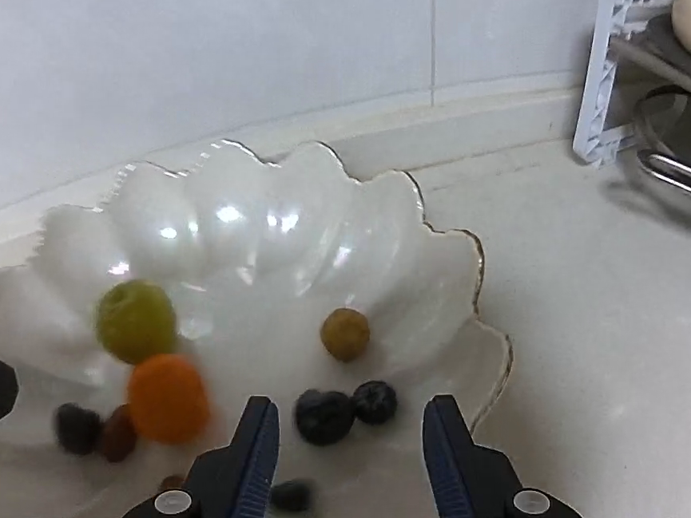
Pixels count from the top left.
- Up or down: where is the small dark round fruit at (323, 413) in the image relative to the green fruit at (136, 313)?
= down
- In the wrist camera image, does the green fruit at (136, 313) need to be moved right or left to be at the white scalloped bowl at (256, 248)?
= right
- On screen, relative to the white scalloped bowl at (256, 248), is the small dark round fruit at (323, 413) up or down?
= down
